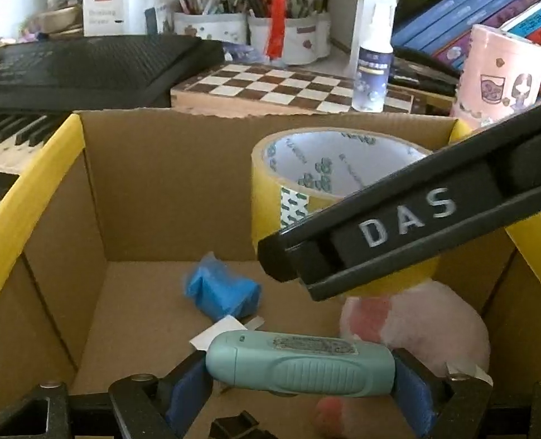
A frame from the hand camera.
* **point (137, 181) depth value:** 0.248 m.
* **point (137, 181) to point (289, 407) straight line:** 0.160 m.
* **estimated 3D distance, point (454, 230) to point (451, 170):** 0.012 m.
